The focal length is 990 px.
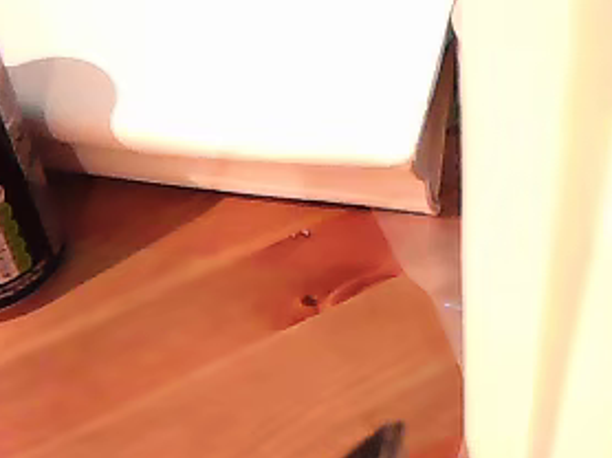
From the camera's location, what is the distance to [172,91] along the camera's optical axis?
40.6 centimetres

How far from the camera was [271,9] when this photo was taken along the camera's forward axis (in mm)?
417

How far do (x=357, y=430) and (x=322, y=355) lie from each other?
1.49 inches

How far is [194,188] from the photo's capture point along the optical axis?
0.46 m

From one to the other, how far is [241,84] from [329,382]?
0.12m

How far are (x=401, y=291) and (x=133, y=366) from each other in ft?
0.34

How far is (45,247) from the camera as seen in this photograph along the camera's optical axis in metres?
0.41

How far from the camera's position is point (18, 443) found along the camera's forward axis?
14.37 inches

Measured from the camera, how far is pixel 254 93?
0.40 m

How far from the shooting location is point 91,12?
43.6 centimetres

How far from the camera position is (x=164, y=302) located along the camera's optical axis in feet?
1.34

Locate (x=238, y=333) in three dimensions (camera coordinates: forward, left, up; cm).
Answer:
(39.2, 2.5, -4.0)

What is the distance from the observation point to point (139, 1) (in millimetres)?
434

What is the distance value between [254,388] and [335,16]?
0.15 m

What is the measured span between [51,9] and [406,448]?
0.781ft

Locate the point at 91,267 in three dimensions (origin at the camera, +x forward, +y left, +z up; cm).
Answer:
(42.8, 8.6, -1.6)

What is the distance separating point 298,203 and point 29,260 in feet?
0.36

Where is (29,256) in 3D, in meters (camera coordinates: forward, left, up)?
(0.402, 0.103, -0.010)
